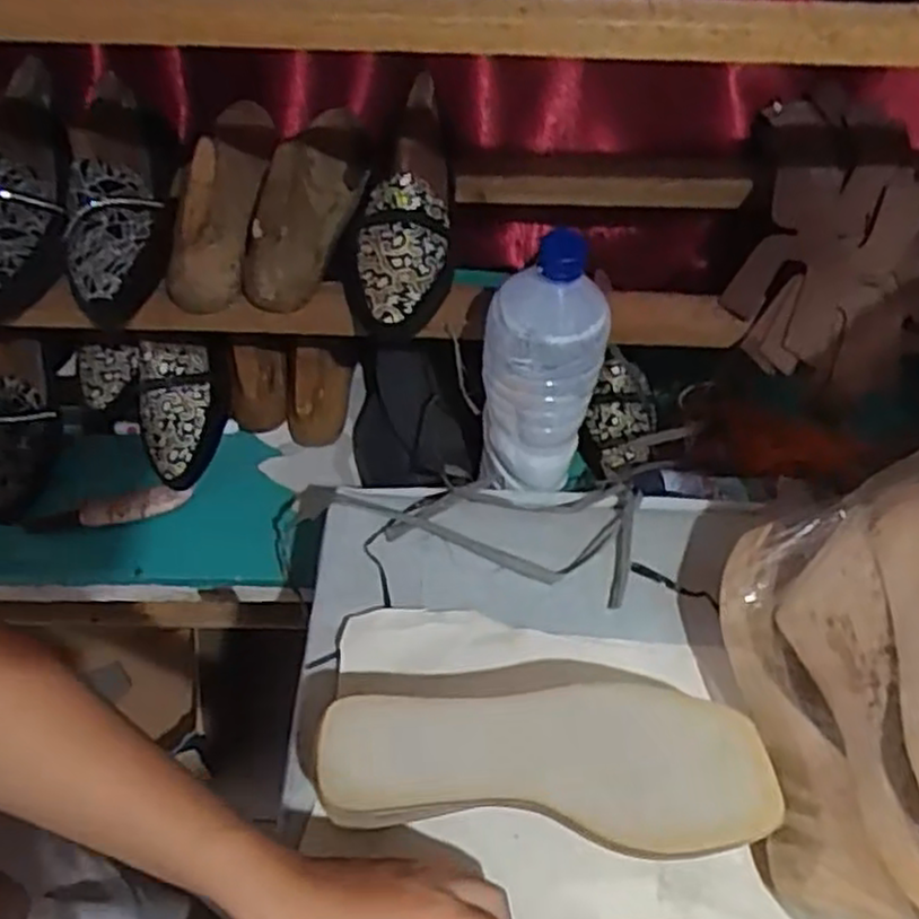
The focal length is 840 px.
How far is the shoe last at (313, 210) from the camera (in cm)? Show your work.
Opposite edges: (343, 108), (269, 312)
True size parallel to the image plane: about 17.1 cm
Apparent size = sqrt((343 - 269)^2 + (312 - 108)^2) = 217 px
Distance from the camera = focal length * true size / apparent size = 840 * 17.1 / 217 = 66.2 cm
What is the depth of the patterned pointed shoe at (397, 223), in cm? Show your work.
Opposite edges: (417, 75), (422, 329)
True size parallel to the image plane: about 20.3 cm
Apparent size = sqrt((422 - 417)^2 + (329 - 75)^2) = 254 px
Distance from the camera = focal length * true size / apparent size = 840 * 20.3 / 254 = 67.1 cm
